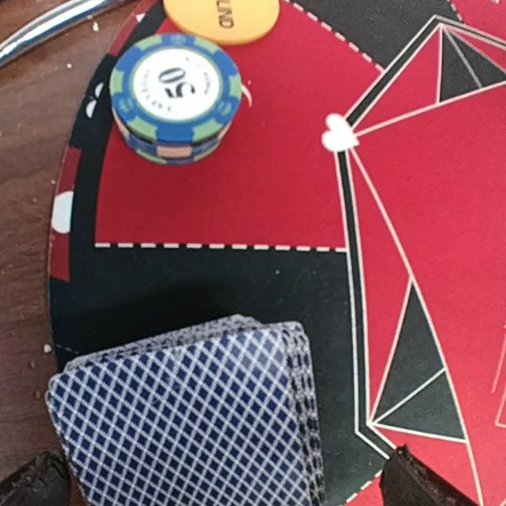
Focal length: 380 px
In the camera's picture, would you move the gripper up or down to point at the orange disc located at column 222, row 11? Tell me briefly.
Up, as the camera sees it.

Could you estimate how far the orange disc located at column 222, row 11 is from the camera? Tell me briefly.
About 12.8 centimeters.

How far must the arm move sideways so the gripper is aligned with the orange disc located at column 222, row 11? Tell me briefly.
I'd say 0.3 centimeters left.

